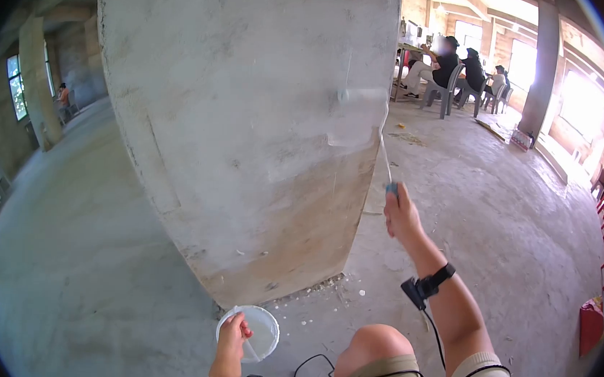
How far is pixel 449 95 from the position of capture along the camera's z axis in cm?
242.3

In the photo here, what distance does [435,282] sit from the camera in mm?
304

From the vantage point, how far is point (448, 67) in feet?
7.110

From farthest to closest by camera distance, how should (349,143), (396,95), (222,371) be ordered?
(396,95)
(349,143)
(222,371)

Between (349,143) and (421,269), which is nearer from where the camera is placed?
(421,269)

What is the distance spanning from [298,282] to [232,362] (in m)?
0.466

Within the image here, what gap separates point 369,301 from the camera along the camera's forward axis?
0.793m

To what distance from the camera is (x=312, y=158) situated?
1.424 feet

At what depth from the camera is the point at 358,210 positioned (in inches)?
24.71

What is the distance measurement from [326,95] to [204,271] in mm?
497

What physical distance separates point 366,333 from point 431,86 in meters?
3.206

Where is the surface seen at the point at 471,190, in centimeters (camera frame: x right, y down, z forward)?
(131.8, 0.3, 136.2)

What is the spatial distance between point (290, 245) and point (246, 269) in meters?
0.143

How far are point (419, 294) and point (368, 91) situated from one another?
15.67 inches

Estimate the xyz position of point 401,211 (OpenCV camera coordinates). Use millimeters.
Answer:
(179, 40, 369)

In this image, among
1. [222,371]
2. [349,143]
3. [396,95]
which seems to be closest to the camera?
[222,371]

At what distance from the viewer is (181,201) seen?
0.363 meters

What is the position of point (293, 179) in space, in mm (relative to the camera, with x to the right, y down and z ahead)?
(-18, -18, 445)

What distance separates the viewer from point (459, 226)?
103.6 cm

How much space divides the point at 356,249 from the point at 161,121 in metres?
0.929

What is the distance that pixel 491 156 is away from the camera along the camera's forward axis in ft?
6.026
